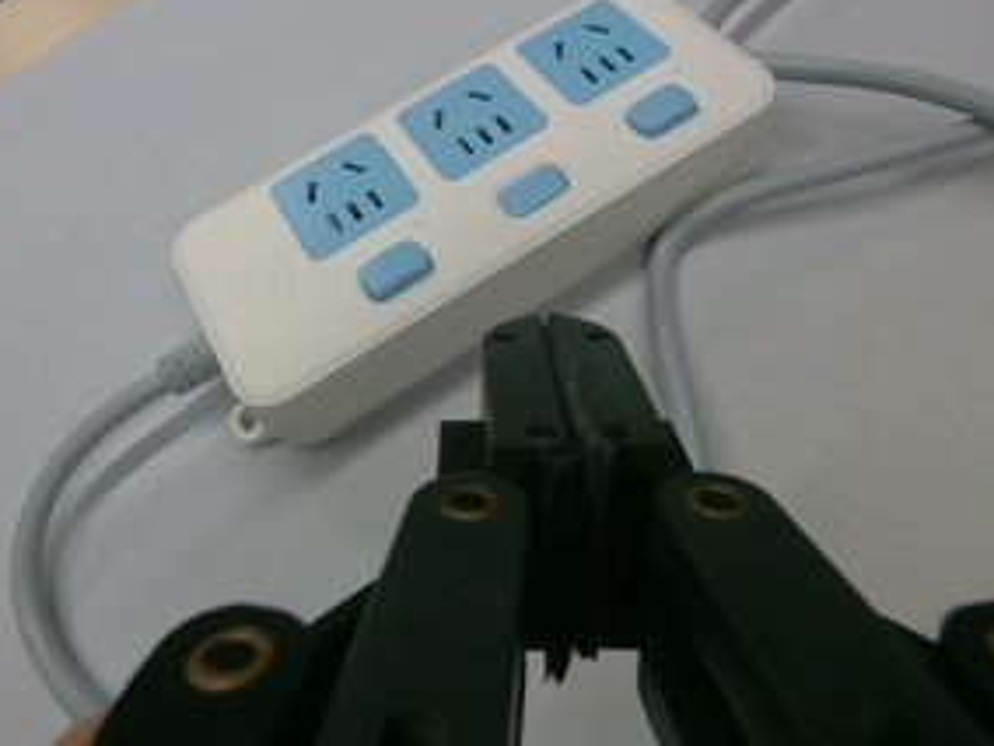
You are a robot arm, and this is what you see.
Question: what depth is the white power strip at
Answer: 7.8 in

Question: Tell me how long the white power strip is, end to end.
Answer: 6.5 in

